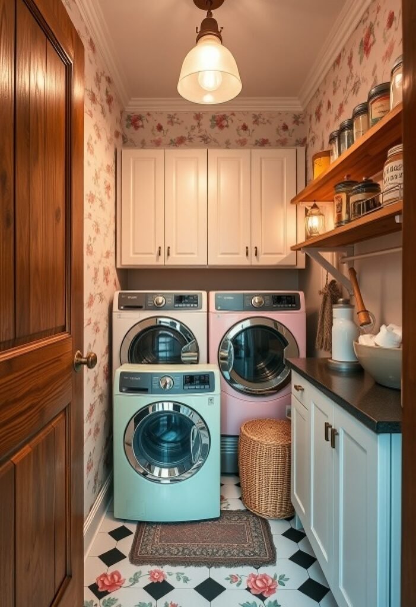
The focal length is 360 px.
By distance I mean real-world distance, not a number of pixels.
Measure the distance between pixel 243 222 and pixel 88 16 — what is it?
1.42 metres

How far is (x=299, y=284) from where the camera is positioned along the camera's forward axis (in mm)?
2869

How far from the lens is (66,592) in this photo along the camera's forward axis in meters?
1.02

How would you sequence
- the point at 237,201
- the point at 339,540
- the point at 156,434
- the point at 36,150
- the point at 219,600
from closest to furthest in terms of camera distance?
the point at 36,150 → the point at 339,540 → the point at 219,600 → the point at 156,434 → the point at 237,201

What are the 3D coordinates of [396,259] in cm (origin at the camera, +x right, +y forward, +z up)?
(79, 150, 19)

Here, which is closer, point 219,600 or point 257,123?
point 219,600

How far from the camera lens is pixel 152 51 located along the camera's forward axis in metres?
2.12

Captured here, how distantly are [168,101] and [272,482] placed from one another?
2.67 metres

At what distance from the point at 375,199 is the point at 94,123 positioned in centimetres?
151

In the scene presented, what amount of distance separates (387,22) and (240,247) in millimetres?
1395

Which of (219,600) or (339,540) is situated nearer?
(339,540)

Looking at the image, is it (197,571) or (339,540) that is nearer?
(339,540)

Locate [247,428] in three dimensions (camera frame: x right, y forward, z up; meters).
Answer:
(0.23, 2.09, -0.73)

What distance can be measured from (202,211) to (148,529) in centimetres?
196

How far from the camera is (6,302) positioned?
74 centimetres

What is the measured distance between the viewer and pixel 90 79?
1.88 meters

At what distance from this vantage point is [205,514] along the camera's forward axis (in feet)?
6.30

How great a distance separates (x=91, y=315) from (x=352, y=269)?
1.36 meters

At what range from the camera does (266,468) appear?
6.32 ft

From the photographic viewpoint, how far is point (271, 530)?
1872mm

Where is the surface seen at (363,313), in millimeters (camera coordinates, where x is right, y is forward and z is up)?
(661, 1521, -42)

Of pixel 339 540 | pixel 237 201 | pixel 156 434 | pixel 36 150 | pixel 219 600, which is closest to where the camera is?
pixel 36 150

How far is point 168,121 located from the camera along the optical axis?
276 cm
